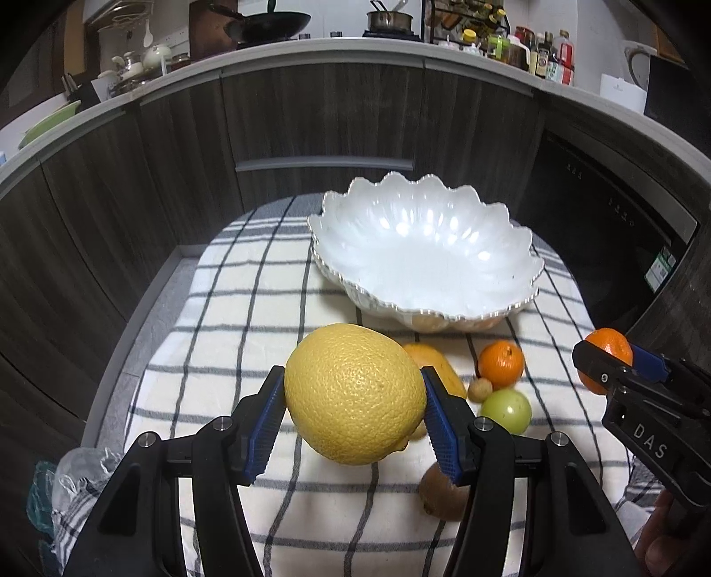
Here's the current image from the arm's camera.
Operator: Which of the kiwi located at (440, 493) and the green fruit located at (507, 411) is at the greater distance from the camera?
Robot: Out of the kiwi located at (440, 493) and the green fruit located at (507, 411), the one further from the camera is the green fruit.
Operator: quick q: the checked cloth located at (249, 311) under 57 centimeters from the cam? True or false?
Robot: True
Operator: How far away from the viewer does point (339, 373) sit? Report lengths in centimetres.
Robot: Measured from the camera, point (339, 373) is 9 centimeters away.
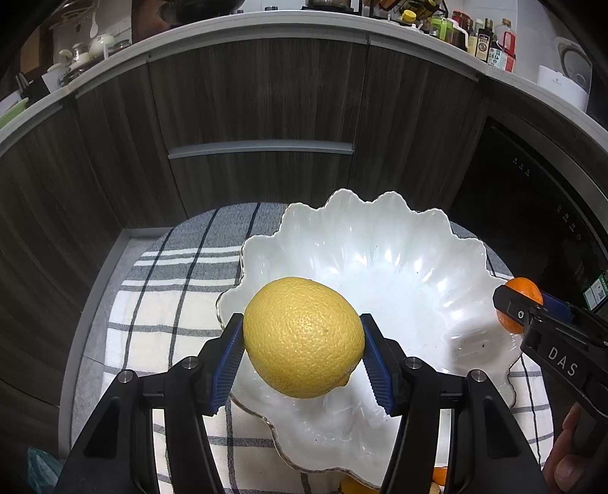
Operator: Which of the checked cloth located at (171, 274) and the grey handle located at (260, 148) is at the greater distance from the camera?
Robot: Out of the checked cloth located at (171, 274) and the grey handle located at (260, 148), the one further from the camera is the grey handle.
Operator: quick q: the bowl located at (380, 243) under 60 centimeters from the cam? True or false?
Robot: True
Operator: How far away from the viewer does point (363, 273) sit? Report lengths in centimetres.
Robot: Measured from the camera, point (363, 273) is 26 centimeters away.
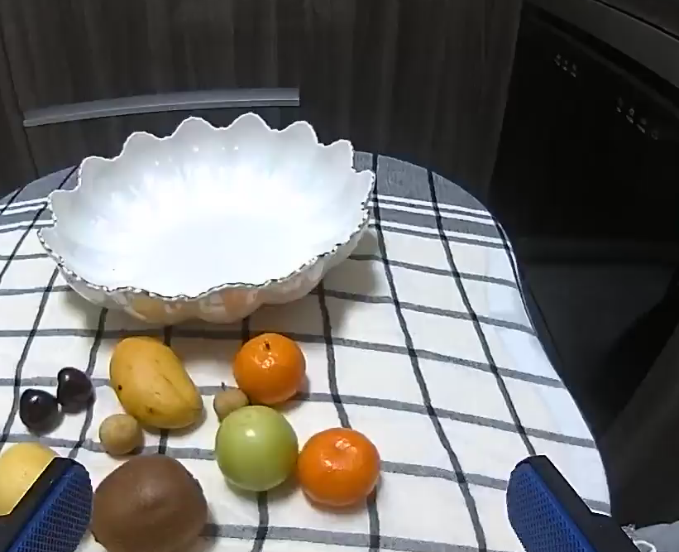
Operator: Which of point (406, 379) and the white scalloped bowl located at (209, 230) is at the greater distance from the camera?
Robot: Out of point (406, 379) and the white scalloped bowl located at (209, 230), the one further from the camera is the white scalloped bowl located at (209, 230).
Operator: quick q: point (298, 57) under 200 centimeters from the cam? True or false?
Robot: True
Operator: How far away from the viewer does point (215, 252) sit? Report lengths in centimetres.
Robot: Measured from the camera, point (215, 252) is 44 centimeters away.
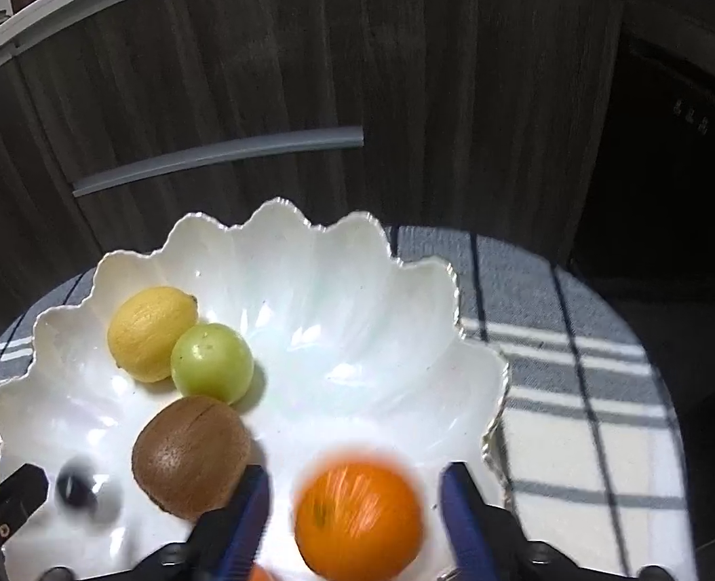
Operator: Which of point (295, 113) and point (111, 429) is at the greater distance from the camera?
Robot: Out of point (295, 113) and point (111, 429), the one further from the camera is point (295, 113).
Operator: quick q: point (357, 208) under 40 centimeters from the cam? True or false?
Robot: False
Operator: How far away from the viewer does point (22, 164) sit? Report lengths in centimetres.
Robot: Measured from the camera, point (22, 164) is 63 centimeters away.
